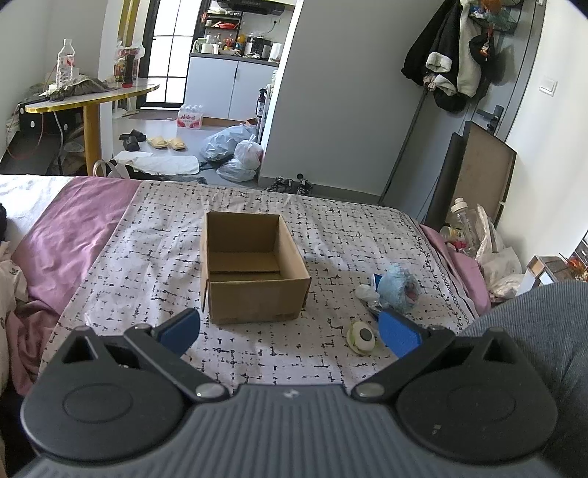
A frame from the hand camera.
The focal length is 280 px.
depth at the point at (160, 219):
62.8 cm
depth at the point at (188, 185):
75.1 cm
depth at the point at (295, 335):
45.3 cm
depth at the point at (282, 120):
155.6 cm
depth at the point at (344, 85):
144.2 cm
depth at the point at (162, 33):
216.1 cm
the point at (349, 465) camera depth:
3.7 cm
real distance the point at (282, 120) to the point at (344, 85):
44.4 cm
